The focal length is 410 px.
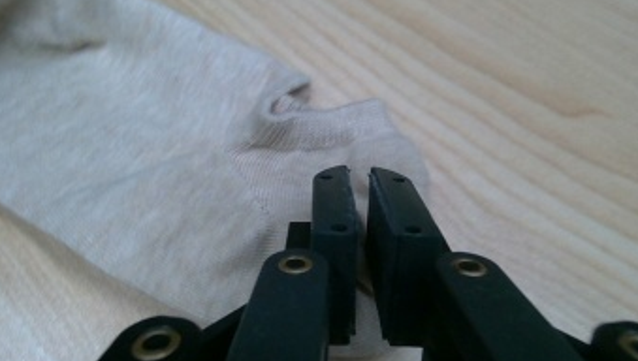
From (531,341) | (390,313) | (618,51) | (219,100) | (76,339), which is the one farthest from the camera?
(618,51)

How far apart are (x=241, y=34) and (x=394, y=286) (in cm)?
11.7

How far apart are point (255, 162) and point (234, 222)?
0.02m

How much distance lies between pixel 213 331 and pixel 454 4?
163mm

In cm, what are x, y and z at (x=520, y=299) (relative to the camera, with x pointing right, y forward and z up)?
(3.0, 6.0, -1.8)

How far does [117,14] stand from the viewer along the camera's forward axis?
13.0 centimetres

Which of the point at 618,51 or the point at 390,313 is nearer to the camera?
the point at 390,313

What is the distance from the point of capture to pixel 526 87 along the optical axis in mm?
151

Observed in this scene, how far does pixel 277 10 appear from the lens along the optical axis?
0.16 m

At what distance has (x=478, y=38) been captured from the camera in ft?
0.53

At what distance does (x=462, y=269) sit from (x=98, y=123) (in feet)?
0.33

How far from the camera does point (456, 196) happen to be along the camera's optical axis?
0.12 m

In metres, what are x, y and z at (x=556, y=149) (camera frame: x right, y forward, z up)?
(0.081, 0.137, 0.011)

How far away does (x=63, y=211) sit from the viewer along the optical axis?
0.316ft

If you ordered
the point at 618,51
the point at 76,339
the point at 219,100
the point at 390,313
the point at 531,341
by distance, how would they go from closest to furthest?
the point at 531,341 < the point at 390,313 < the point at 76,339 < the point at 219,100 < the point at 618,51

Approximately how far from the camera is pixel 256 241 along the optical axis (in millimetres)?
95

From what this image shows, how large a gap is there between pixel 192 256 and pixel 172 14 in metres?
0.09

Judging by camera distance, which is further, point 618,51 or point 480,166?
point 618,51

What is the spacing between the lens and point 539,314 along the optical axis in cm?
5.7

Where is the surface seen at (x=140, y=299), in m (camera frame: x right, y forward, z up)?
(-0.039, 0.090, -0.026)

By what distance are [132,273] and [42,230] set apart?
30 millimetres

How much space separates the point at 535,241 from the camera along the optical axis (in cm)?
12.0
